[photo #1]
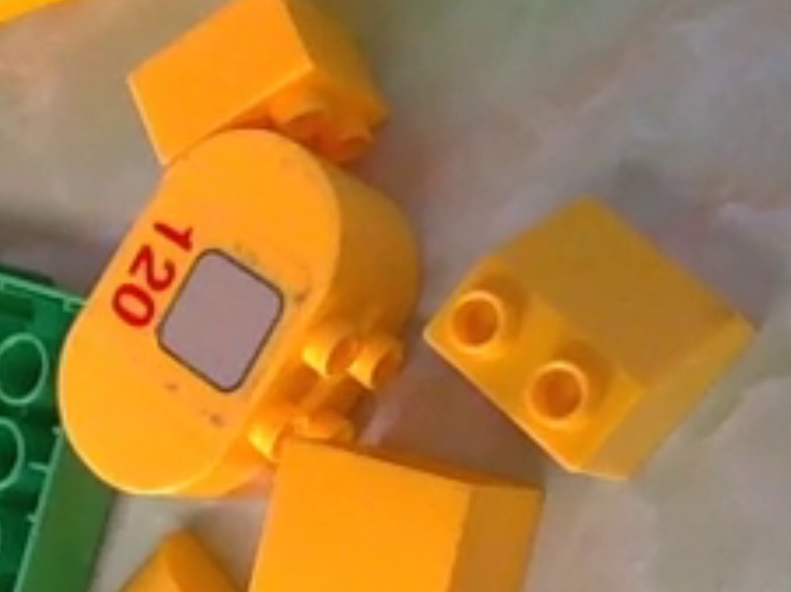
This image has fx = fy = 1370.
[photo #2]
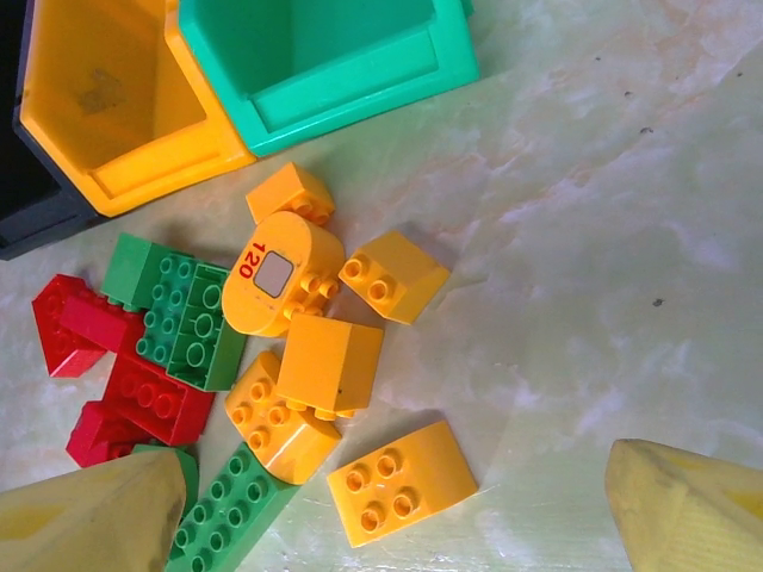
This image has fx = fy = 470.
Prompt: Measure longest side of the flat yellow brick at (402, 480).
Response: 6 centimeters

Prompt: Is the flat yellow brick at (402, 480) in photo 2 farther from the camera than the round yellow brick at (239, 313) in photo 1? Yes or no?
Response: no

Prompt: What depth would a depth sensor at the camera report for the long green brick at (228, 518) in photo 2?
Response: 22 centimeters

